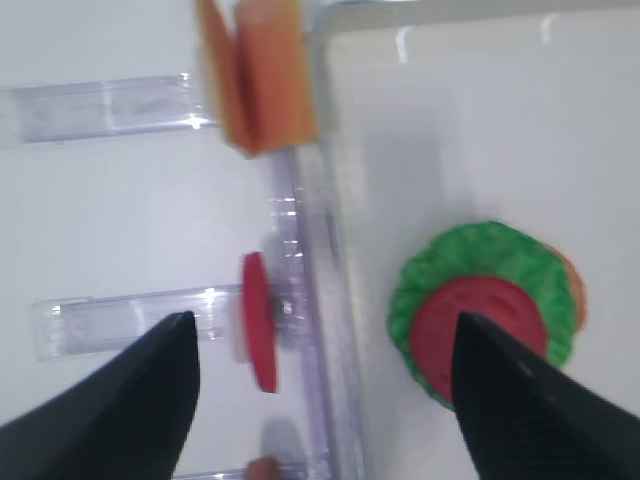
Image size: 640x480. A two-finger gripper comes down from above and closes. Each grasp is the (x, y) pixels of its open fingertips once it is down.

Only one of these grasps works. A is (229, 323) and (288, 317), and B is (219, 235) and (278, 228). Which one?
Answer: A

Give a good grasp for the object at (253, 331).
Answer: [[231, 326], [286, 317]]

